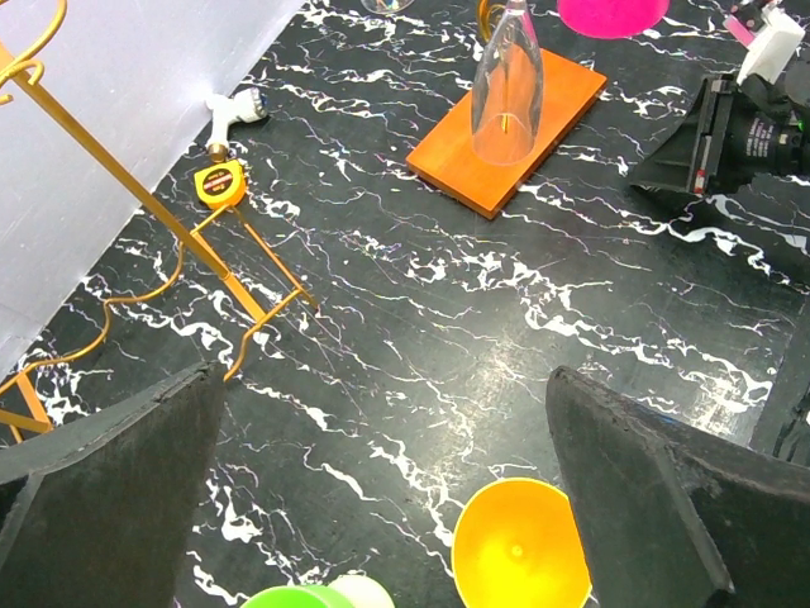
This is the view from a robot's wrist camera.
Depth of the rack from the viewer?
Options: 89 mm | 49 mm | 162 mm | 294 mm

294 mm

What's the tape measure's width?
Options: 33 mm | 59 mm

59 mm

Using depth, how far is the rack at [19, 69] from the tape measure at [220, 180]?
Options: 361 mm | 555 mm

361 mm

